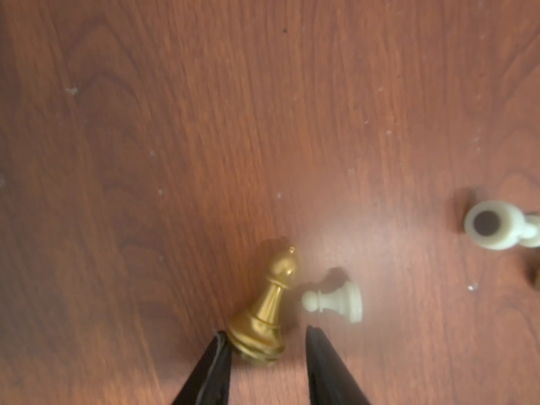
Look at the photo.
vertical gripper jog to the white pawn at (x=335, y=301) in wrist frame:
0.5 cm up
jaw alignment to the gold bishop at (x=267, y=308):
0.2 cm left, 0.8 cm up
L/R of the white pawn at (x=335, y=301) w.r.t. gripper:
right
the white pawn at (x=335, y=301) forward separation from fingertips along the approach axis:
1.1 cm
